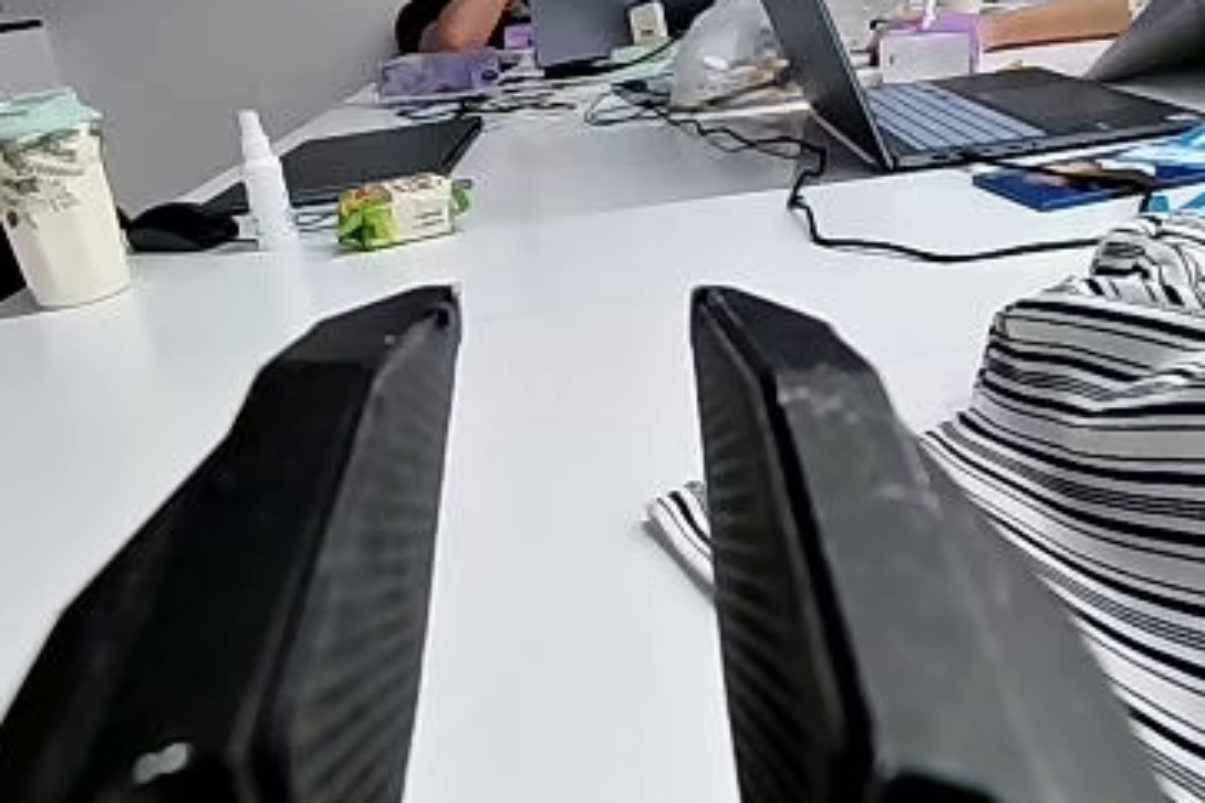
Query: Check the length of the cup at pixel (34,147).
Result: The overall length of the cup at pixel (34,147) works out to 0.145 m.
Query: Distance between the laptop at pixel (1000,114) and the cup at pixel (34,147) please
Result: A string stretched from the laptop at pixel (1000,114) to the cup at pixel (34,147) would measure 0.743 m.
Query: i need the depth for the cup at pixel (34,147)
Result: The distance from the camera to the cup at pixel (34,147) is 0.671 m.
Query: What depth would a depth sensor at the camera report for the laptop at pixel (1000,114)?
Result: The laptop at pixel (1000,114) sits 0.857 m from the camera.
